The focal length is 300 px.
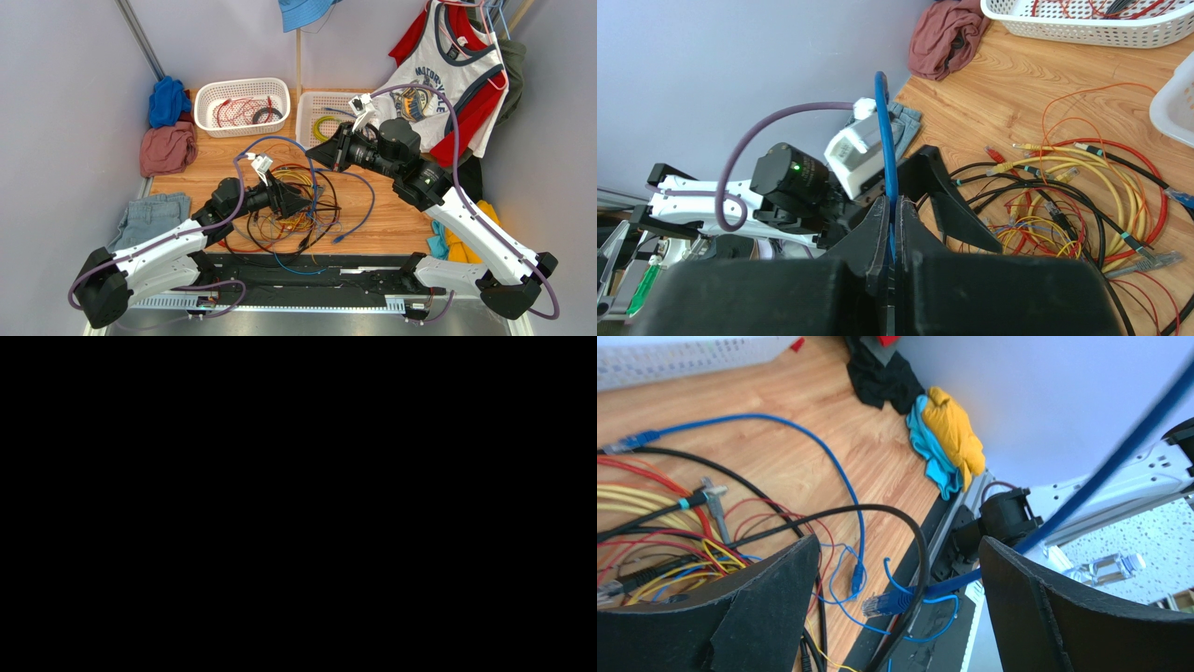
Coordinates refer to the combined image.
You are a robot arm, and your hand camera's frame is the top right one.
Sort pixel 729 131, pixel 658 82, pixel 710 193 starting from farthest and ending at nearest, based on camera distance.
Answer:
pixel 729 131, pixel 658 82, pixel 710 193

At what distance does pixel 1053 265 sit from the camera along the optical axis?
0.109 feet

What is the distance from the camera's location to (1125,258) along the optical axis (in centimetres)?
36.5

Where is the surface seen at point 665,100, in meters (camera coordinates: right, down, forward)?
(-0.454, -0.132, 0.596)

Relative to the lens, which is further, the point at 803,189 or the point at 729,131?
the point at 729,131

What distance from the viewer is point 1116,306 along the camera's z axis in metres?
0.359

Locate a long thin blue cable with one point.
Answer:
(884, 126)

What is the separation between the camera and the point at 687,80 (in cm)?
59.4

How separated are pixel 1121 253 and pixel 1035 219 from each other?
0.111m

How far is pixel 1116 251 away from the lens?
37.5cm

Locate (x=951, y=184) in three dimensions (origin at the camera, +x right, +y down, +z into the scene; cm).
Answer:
(6.2, 1.8, 31.2)

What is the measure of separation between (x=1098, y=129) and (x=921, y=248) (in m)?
0.478

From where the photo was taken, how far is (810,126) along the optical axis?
2.556 ft

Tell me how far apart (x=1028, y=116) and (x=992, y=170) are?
12.1 centimetres

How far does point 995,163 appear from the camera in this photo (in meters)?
0.522

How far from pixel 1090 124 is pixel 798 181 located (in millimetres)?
421

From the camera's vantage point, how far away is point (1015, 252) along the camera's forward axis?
451 mm
